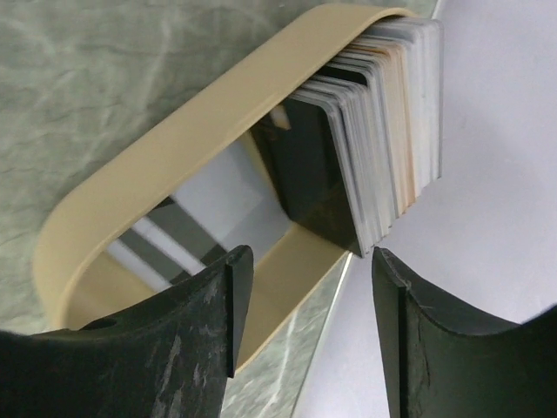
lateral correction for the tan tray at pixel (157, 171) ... left
